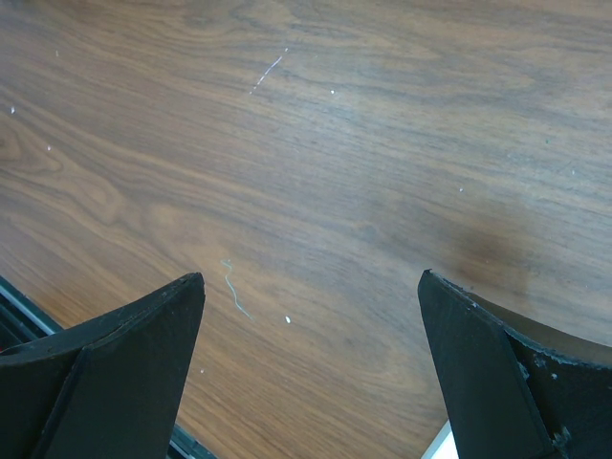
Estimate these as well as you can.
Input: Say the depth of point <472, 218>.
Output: 232 millimeters.
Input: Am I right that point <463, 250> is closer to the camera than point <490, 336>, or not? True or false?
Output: False.
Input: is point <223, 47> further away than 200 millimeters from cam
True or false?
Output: True.
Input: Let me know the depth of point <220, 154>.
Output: 317 millimeters.
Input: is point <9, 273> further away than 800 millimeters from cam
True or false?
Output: False.
